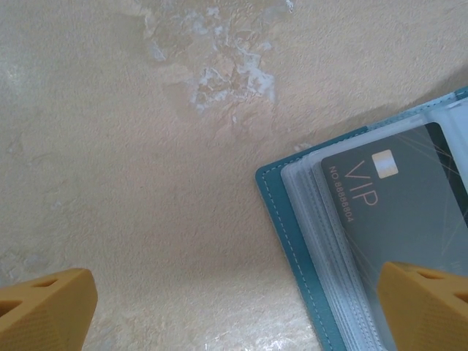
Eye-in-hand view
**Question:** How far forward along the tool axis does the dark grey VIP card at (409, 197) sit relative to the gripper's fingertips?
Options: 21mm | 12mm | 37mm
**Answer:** 37mm

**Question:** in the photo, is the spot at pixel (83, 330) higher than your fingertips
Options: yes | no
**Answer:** no

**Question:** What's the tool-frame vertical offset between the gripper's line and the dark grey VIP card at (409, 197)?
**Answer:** Up: 9mm

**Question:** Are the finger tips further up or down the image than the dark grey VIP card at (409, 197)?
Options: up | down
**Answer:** down

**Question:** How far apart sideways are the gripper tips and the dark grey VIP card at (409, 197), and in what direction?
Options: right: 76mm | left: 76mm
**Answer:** right: 76mm

